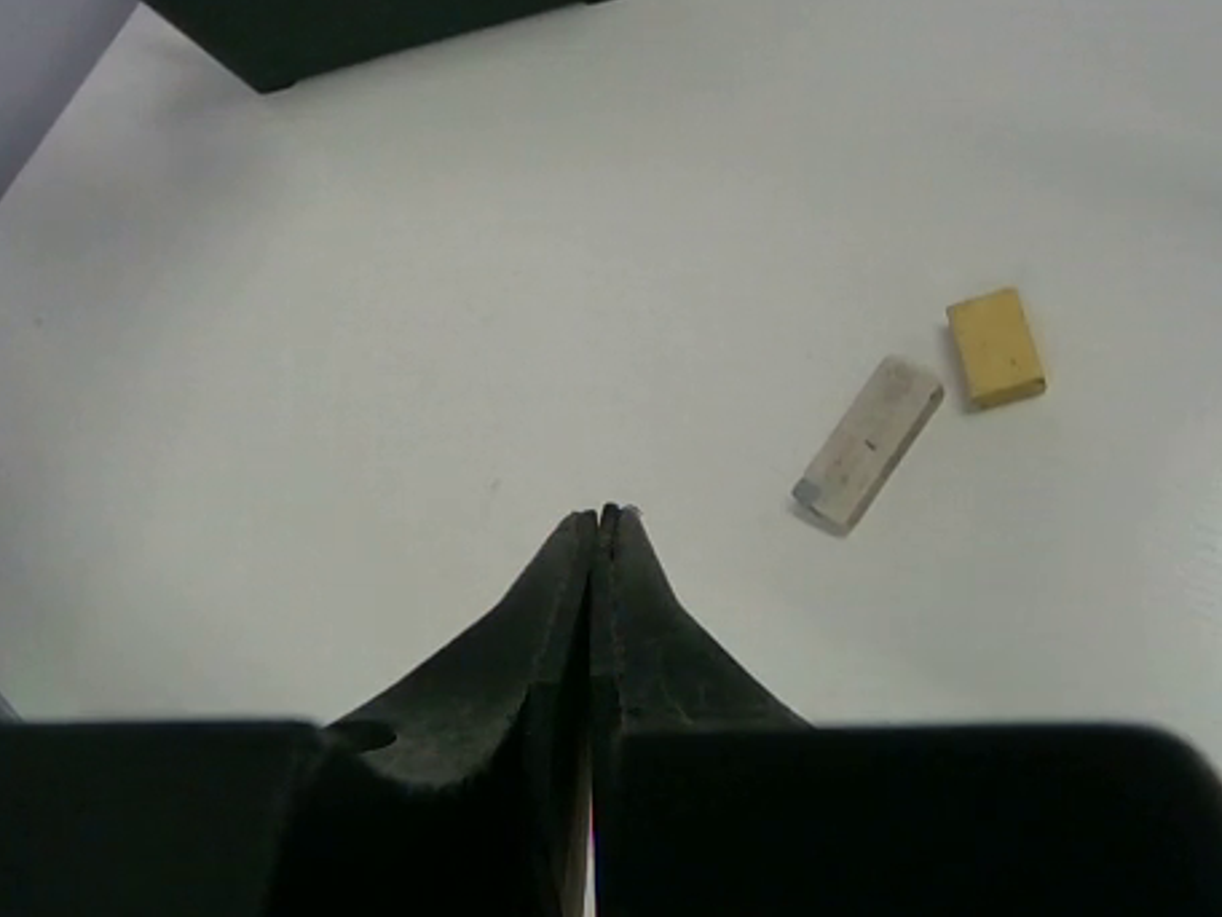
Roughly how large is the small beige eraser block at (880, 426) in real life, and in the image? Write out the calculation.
True size ≈ 5.6 cm
Endpoints: (818, 515), (921, 368)
Size in the image = √((921 − 818)² + (515 − 368)²) = 179 px
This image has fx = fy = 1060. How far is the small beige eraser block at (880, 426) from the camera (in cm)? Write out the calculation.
Distance = focal length × true size ÷ size in the image = 1060 × 5.6 ÷ 179 = 33.2 cm
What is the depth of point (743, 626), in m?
0.332
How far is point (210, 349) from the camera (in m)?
0.490
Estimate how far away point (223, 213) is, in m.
0.525
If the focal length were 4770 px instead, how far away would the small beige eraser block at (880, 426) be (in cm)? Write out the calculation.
Distance = focal length × true size ÷ size in the image = 4770 × 5.6 ÷ 179 = 149.2 cm
